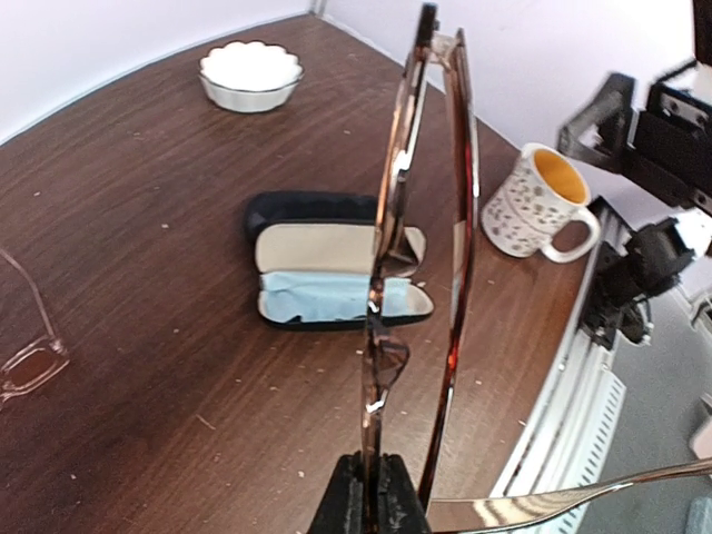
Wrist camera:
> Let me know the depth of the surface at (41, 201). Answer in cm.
30.4 centimeters.
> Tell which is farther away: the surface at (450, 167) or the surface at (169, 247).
The surface at (450, 167).
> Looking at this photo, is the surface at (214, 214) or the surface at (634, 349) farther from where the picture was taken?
The surface at (634, 349).
